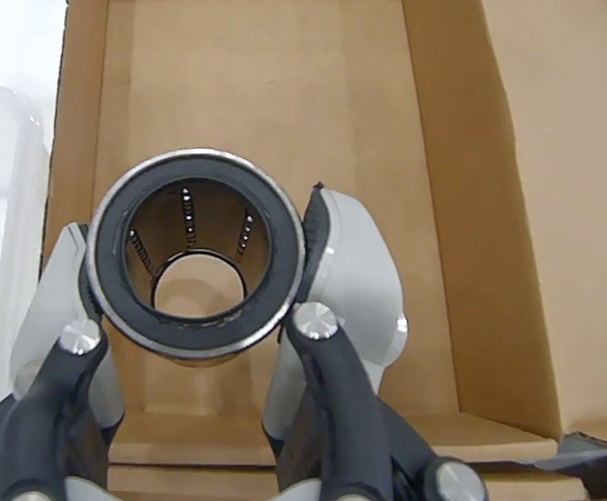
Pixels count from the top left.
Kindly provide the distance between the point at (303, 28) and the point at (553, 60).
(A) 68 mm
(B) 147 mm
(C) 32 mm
(B) 147 mm
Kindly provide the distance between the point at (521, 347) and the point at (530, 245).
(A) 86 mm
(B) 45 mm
(B) 45 mm
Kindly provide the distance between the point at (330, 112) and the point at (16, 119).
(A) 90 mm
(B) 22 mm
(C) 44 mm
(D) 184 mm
(D) 184 mm
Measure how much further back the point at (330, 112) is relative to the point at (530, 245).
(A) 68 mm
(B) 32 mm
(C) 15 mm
(A) 68 mm
